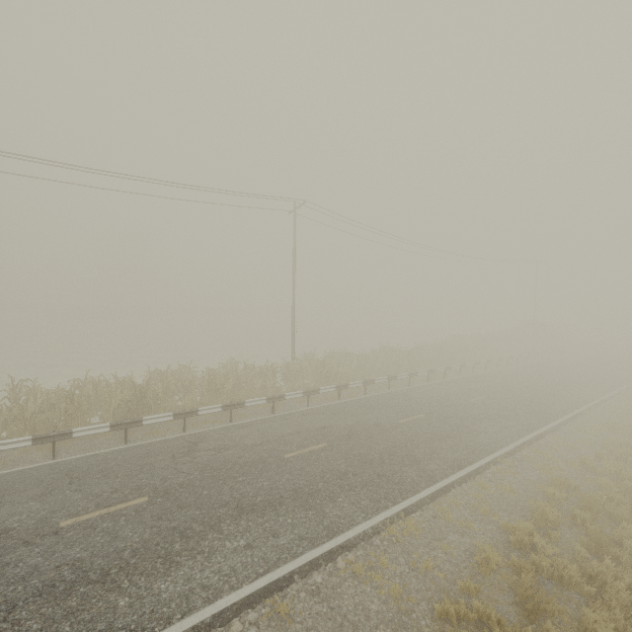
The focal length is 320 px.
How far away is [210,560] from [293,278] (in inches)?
702

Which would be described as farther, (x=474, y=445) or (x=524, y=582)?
(x=474, y=445)

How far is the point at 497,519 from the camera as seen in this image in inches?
330

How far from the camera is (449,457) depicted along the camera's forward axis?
11219 mm

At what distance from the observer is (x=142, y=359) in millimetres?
27359

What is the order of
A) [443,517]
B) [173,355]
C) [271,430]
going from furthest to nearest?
[173,355] → [271,430] → [443,517]

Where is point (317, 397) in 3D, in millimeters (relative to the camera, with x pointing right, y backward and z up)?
(83, -17703, -4564)

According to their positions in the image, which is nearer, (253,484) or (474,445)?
(253,484)

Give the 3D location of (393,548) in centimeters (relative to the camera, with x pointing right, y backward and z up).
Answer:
(179, -729, -537)

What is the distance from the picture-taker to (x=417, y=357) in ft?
84.5

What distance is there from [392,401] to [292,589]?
38.4 feet

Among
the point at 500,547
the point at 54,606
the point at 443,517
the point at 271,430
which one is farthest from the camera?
the point at 271,430

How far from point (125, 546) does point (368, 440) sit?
26.5ft

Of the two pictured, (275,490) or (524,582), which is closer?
(524,582)

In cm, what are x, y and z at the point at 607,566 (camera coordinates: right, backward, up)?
(636, -689, -546)

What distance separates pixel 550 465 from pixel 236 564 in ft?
37.0

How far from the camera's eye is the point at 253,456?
412 inches

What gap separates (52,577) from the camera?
5.89 meters

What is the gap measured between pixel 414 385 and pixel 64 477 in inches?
703
